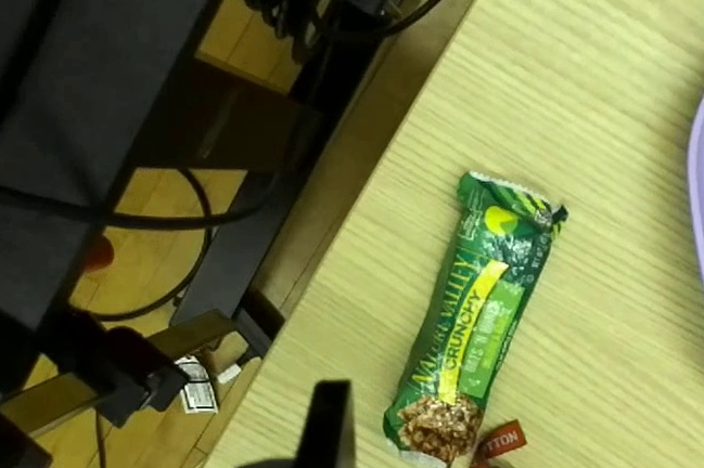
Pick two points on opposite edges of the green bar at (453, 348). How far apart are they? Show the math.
Real span ~ 13.3 cm
Opposite edges: (409, 459), (519, 185)
Span in pixels = sqrt((519 - 409)**2 + (459 - 185)**2) = 295 px
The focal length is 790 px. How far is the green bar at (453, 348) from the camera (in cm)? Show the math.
Depth = focal length * real span / span in pixels = 790 * 13.3 / 295 = 35.6 cm
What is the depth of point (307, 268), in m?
1.106
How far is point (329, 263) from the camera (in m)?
0.367
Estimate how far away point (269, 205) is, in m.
1.077
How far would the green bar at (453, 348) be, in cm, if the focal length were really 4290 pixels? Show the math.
Depth = focal length * real span / span in pixels = 4290 * 13.3 / 295 = 193.4 cm
